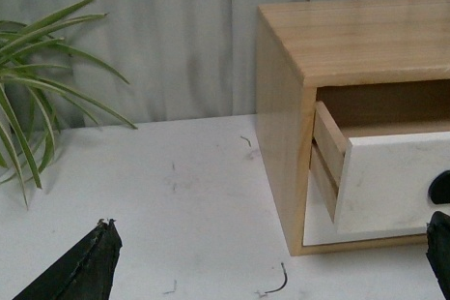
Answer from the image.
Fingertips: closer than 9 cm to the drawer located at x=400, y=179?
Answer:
no
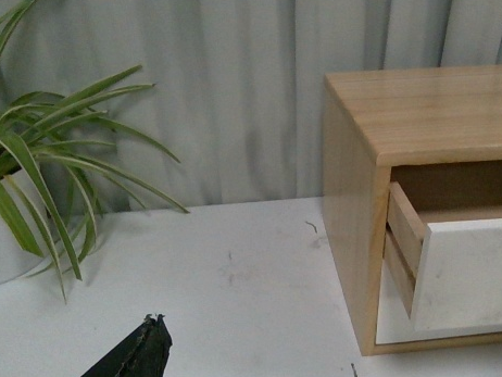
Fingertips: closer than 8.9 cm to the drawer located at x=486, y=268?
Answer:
no
